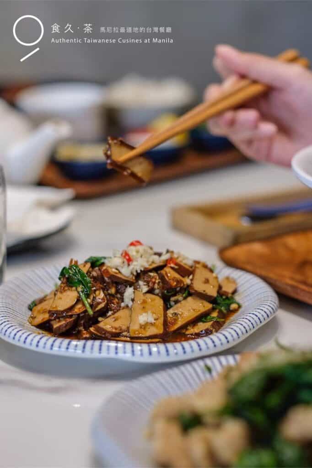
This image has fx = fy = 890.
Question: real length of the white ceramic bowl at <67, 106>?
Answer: Approx. 12.4 centimetres.

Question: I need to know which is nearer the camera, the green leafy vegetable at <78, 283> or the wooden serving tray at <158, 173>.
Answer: The green leafy vegetable.

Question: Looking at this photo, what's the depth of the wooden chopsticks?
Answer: Approx. 83.9 centimetres.

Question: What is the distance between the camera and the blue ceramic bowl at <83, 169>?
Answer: Approx. 109.0 centimetres.

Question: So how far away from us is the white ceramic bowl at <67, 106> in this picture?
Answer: Approx. 123.7 centimetres.

